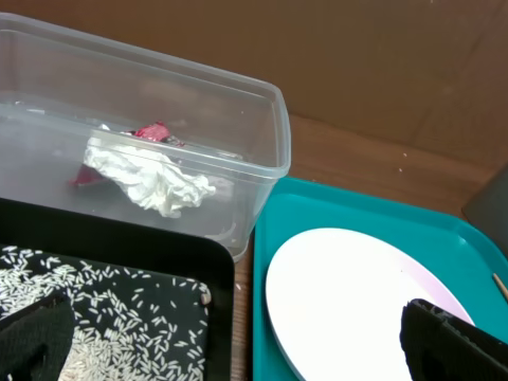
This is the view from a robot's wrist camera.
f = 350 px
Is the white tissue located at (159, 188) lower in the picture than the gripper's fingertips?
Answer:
Nope.
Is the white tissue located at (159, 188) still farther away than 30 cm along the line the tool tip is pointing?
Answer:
Nope.
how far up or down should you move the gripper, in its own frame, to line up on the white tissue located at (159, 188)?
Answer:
Down: 4.7 cm.
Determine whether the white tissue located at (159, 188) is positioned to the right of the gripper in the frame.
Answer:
Nope.
